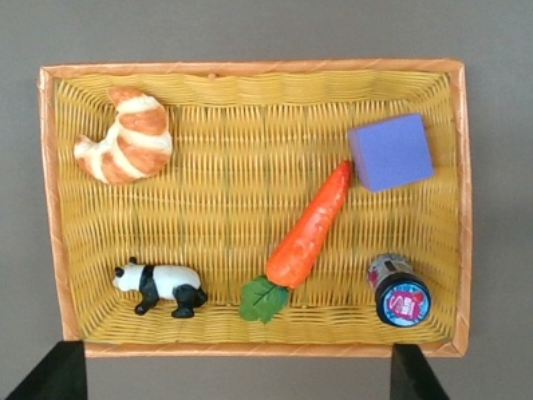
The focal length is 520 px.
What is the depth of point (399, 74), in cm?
47.9
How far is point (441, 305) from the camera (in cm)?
51.5
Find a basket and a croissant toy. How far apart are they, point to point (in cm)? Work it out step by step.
Basket: pixel (259, 129), depth ~ 54.0 cm
Croissant toy: pixel (134, 151), depth ~ 49.7 cm
Offset across the image ~ 12.1 cm
Depth offset = 54.0 - 49.7 = 4.3 cm
Straight-line distance = sqrt(offset across the image**2 + depth offset**2) = sqrt(12.1**2 + 4.3**2) = 12.8 cm
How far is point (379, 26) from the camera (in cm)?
52.9
